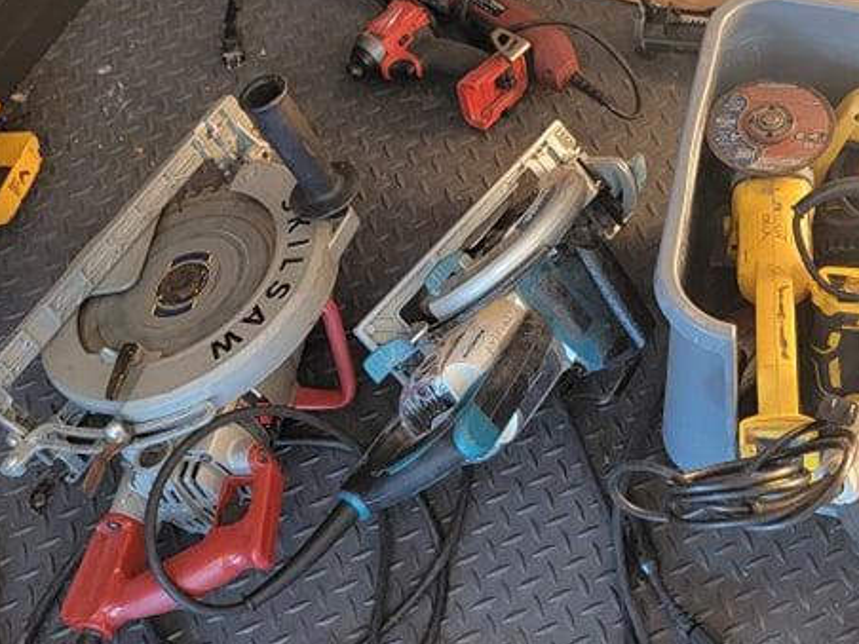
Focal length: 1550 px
Input: Looking at this photo, what's the depth of the dewalt yellow power tool seen at (778, 268)?
1. 7.9 ft
2. 4.2 ft
Output: 2
Input: Estimate the camera's range to the point at (514, 637).
1. 4.4 ft
2. 2.3 ft
Output: 1
Input: Estimate how far from the lens the worm drive circular saw seen at (187, 350) is.
1. 4.4 ft
2. 8.0 ft
3. 2.4 ft
4. 14.7 ft
Output: 1
Input: Find the distance between the dewalt yellow power tool seen at (778, 268) and the worm drive circular saw seen at (187, 350).
1. 0.5 ft
2. 0.9 ft
3. 1.7 ft
4. 3.3 ft
Output: 3
Input: Report the depth value at the point at (381, 624).
1. 0.9 ft
2. 2.6 ft
3. 1.6 ft
4. 4.4 ft
Output: 4
Input: Estimate depth: the point at (620, 390).
1. 3.0 ft
2. 4.8 ft
Output: 2
Input: Find the distance between the point at (470, 409) and the camera.
1. 8.0 ft
2. 4.3 ft
3. 1.2 ft
4. 2.3 ft
Output: 2
